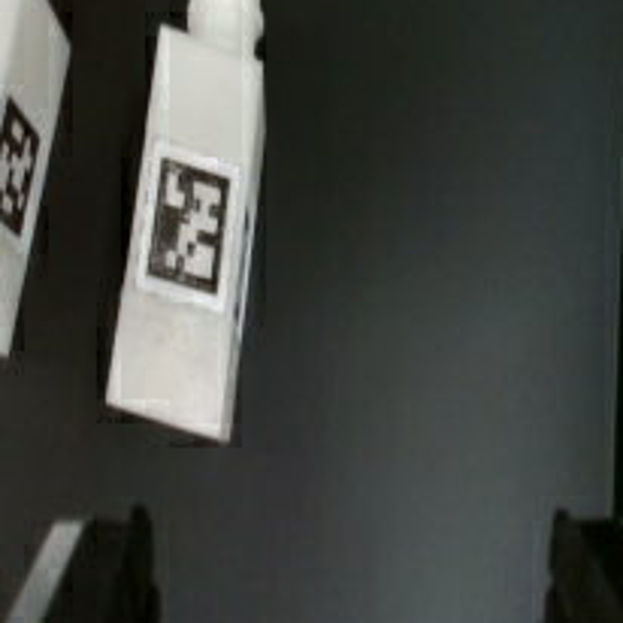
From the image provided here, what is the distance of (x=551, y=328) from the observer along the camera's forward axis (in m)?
0.171

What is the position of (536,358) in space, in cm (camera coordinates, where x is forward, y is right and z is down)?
(17.0, 8.0, 0.9)

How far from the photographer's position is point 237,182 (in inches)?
5.35

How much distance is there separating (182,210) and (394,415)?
0.080 m

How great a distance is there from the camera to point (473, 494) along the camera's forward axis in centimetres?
16.3

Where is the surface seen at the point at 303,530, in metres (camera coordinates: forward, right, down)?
(0.157, -0.002, 0.040)

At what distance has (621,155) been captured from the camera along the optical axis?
18.1 cm

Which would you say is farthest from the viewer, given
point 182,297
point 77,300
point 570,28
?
point 570,28

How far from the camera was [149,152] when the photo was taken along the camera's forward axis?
0.442 ft

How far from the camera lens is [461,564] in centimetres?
16.0

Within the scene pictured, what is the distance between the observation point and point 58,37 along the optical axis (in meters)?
0.158

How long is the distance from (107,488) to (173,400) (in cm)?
4.3

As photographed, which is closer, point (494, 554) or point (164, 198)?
point (164, 198)

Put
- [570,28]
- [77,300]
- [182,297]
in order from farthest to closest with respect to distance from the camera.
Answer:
1. [570,28]
2. [77,300]
3. [182,297]

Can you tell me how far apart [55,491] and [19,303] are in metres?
0.037

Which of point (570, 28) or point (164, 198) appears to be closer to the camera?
point (164, 198)

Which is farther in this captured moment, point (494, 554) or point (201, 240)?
point (494, 554)

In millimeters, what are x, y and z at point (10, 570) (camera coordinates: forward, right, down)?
(149, -92, 45)

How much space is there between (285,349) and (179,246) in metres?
0.045

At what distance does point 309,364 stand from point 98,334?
0.230 feet

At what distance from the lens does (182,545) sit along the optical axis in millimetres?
154

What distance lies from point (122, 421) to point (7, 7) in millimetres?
76

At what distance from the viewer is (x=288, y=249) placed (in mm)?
167
